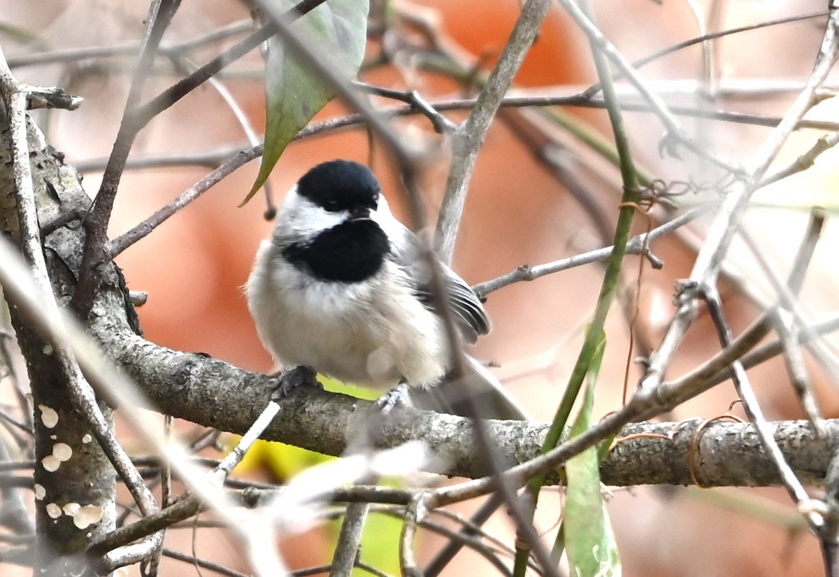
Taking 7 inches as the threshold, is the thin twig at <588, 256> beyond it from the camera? Yes
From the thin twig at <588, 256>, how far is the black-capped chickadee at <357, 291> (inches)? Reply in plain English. Roughly 3.2 inches in a straight line.
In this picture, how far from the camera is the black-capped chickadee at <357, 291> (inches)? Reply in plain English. Somewhere near 16.2 inches.
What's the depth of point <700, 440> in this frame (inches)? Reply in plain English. The camera is 11.4 inches from point <700, 440>.
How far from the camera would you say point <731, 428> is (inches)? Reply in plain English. 11.3 inches from the camera.
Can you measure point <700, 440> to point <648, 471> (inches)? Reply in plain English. About 0.6 inches apart.
